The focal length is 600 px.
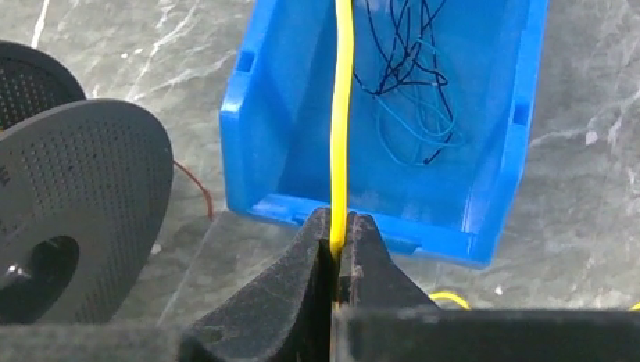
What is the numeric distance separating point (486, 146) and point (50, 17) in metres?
0.336

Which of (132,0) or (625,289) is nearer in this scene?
(625,289)

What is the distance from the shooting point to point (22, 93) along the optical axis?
306 millimetres

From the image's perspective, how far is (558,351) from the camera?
3.2 cm

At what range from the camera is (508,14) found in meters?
0.387

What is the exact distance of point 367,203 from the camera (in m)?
0.398

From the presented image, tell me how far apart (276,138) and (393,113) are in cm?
8.6

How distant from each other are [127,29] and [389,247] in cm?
25.8

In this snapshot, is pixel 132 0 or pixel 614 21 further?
pixel 132 0

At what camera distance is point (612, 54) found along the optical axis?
0.410 metres

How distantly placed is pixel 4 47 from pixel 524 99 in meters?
0.250

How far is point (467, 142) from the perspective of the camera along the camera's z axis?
0.397m

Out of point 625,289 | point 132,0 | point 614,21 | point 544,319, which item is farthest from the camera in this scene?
point 132,0

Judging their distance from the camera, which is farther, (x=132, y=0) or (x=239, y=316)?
(x=132, y=0)

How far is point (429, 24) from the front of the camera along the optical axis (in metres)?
0.418

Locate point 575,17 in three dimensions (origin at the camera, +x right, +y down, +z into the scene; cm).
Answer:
(18.7, -11.9, 42.0)

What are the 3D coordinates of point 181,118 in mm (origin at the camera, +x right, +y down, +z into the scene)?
(-96, -44, 430)

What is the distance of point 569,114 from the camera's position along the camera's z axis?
1.317ft

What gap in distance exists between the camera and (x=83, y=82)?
0.445 m

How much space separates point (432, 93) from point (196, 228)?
0.600 feet

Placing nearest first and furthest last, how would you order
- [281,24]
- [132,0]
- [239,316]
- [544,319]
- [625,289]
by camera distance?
[544,319] → [239,316] → [281,24] → [625,289] → [132,0]

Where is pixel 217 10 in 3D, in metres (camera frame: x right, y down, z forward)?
(-0.076, -0.127, 0.450)

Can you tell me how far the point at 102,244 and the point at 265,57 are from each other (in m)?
0.132
